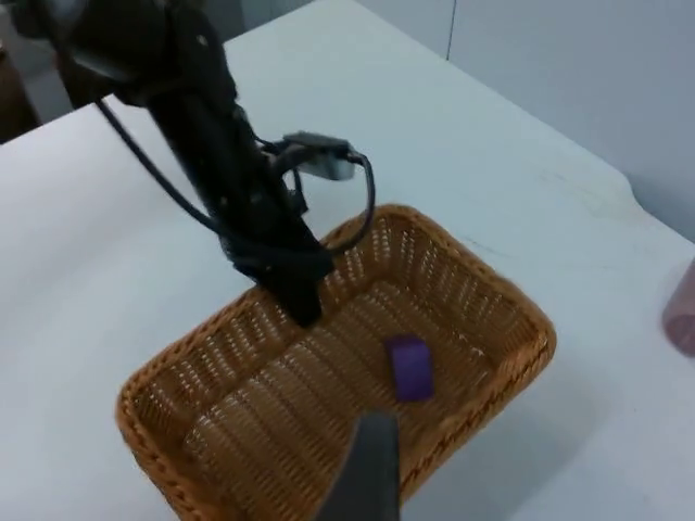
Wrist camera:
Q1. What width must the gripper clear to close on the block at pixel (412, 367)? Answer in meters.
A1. 0.033 m

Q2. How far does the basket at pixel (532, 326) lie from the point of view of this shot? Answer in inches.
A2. It's 20.7 in away.

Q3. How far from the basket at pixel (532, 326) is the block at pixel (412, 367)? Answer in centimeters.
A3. Somewhere around 10.2 cm.

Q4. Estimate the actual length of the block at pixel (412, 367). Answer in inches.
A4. I make the block at pixel (412, 367) about 2.3 in.

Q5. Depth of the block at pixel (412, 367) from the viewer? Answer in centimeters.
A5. The block at pixel (412, 367) sits about 54.4 cm away.

